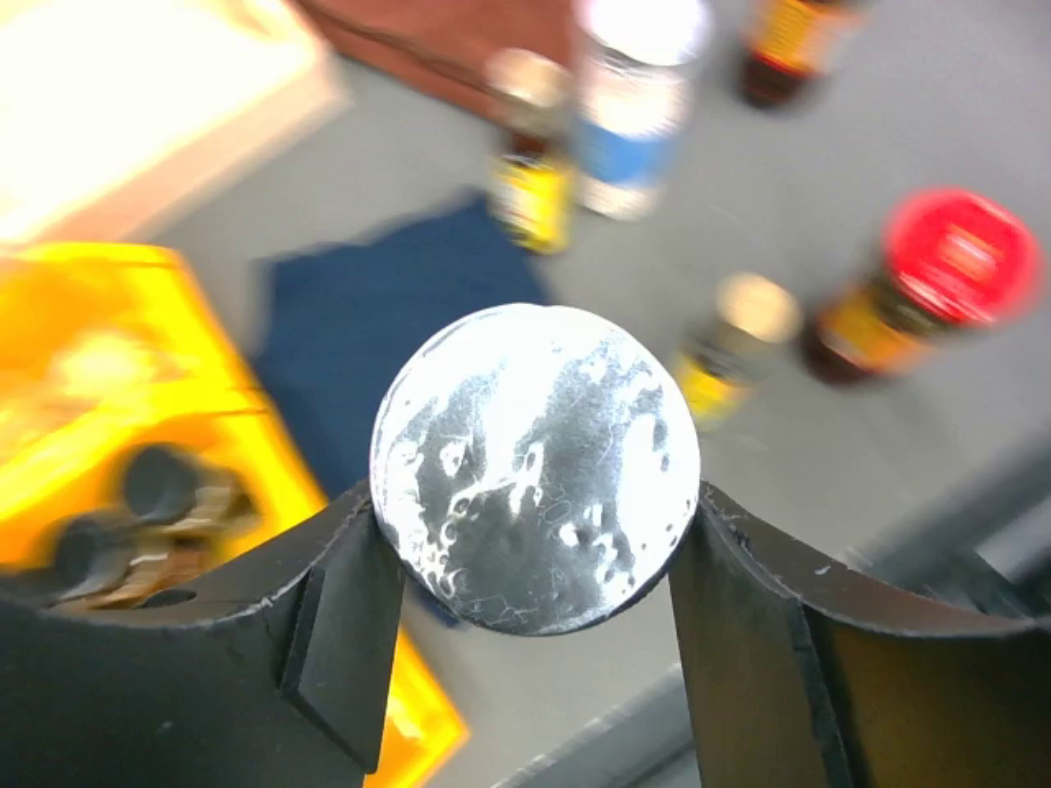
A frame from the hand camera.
How wide does the hand have to open to take the black cap at column 161, row 480? (in millimetres) Roughly is fine. -> 35 millimetres
Which is the more distant of the red-top jar at column 958, row 271 and the dark bottle at column 797, row 36? -> The dark bottle
Kindly provide the distance between the red-top jar at column 958, row 271 and the dark bottle at column 797, row 36. (in millimetres) Roughly is fine. -> 211 millimetres
